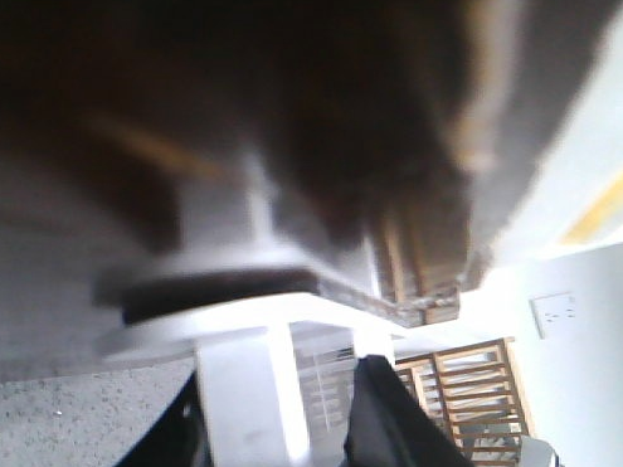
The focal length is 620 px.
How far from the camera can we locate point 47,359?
120mm

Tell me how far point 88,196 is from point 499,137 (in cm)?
4.1

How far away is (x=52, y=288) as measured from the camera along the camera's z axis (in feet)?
0.255

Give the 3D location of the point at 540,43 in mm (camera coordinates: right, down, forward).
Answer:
(18, -15, 49)

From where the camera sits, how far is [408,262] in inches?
4.32

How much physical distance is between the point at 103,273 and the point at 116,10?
46 millimetres

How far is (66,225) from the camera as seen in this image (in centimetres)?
6.0

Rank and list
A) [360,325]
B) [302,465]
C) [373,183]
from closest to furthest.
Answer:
[373,183] → [302,465] → [360,325]

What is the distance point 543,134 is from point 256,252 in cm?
3.6

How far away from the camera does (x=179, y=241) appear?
0.228ft

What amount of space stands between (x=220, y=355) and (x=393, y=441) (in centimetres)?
2.8

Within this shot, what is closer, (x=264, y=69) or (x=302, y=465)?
(x=264, y=69)

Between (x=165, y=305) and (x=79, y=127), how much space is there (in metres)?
0.055

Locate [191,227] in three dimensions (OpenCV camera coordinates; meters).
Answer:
(-0.013, -0.001, 0.067)

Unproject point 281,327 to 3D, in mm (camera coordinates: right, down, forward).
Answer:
(-5, 15, 96)

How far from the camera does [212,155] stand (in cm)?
5.2

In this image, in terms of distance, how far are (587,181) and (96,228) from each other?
6.6 cm

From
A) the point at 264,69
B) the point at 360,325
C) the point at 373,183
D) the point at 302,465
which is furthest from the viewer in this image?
the point at 360,325

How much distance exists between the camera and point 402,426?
88 mm

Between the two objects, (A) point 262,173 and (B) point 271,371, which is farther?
(B) point 271,371

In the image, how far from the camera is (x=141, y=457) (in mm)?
78

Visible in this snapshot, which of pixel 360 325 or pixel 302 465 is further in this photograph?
pixel 360 325

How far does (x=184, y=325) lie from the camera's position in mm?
84
